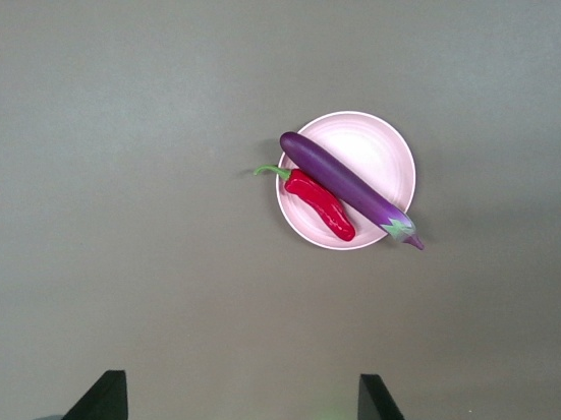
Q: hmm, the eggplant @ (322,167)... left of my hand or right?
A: Right, judging by the image.
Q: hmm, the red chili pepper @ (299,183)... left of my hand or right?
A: Right, judging by the image.
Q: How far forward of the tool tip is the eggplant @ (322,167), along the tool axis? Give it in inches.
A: Still 15.2 in.
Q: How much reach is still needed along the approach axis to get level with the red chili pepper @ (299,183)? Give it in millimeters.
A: It's 406 mm.
